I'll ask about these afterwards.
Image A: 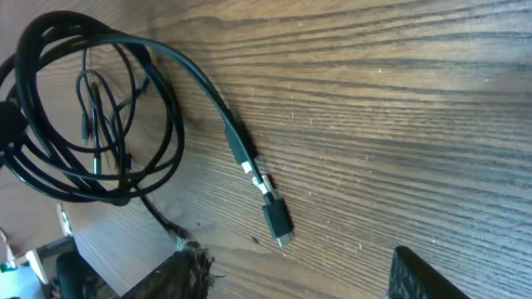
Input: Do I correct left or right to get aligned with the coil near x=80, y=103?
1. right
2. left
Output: 2
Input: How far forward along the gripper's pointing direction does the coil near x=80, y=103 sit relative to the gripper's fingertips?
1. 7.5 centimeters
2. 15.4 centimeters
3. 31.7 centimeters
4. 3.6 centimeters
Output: 3
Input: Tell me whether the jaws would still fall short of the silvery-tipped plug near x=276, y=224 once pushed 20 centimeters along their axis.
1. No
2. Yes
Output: 1
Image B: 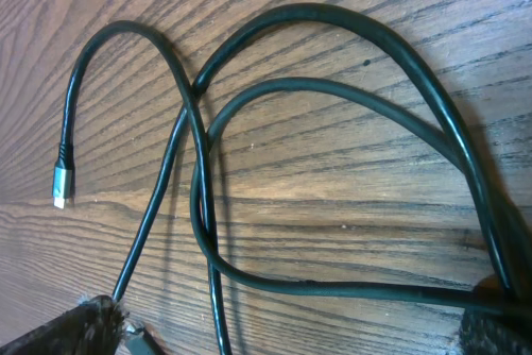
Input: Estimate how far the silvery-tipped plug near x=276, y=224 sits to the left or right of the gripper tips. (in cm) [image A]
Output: Left: 1.8 centimeters
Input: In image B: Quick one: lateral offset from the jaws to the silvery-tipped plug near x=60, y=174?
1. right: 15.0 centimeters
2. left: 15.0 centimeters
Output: 2
